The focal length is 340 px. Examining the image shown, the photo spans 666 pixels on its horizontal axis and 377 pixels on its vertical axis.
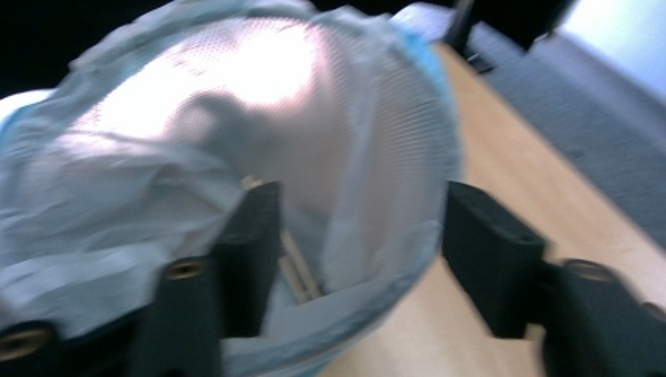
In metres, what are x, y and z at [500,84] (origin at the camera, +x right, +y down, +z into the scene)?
(0.781, -0.484, 1.581)

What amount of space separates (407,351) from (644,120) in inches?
68.37

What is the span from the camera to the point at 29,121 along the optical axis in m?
0.19

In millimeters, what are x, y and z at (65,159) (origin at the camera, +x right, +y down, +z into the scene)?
(-151, -16, 192)

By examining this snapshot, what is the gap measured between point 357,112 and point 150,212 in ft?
0.57

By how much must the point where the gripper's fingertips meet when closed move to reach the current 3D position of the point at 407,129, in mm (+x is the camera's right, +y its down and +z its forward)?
(40, -45, 110)

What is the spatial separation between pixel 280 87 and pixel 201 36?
0.07 metres

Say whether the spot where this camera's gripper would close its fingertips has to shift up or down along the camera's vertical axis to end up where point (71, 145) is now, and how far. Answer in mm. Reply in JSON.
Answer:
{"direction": "up", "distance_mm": 31}

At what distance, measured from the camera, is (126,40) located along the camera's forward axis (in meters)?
0.22

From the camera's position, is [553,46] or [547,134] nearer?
[547,134]

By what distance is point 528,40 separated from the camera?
4.450 feet

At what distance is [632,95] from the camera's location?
149.5 centimetres

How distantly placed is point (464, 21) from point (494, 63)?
296mm

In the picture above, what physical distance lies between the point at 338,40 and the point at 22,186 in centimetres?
20.4

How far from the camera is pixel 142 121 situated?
240 mm

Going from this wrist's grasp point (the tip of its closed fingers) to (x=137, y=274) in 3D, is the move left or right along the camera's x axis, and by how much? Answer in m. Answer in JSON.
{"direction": "left", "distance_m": 0.102}

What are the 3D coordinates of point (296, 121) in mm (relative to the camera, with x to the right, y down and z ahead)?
(-33, -60, 308)

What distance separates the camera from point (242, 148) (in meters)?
0.32

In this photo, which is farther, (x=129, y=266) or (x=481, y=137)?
(x=481, y=137)

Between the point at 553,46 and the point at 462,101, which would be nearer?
the point at 462,101

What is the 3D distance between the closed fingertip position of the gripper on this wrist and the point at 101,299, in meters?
0.12

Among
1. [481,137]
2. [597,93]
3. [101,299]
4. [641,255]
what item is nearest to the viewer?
[101,299]

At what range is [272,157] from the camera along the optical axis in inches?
13.04

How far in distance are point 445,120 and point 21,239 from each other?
22.3cm

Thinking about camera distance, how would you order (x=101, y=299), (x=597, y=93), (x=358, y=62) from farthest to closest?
(x=597, y=93) → (x=358, y=62) → (x=101, y=299)

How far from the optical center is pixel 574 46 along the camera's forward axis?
1649 millimetres

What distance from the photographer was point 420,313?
1.280 ft
